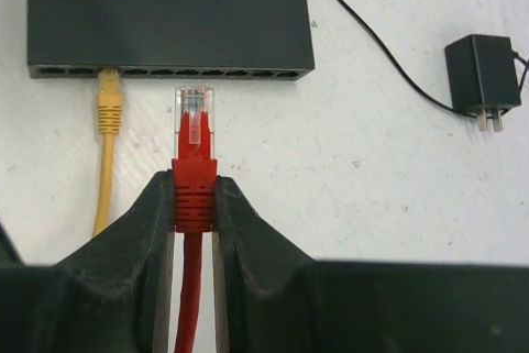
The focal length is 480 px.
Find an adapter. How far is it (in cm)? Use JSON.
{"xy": [480, 55], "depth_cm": 31.1}
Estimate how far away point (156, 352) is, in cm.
7.9
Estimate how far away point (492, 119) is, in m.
0.325
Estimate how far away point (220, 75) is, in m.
0.275
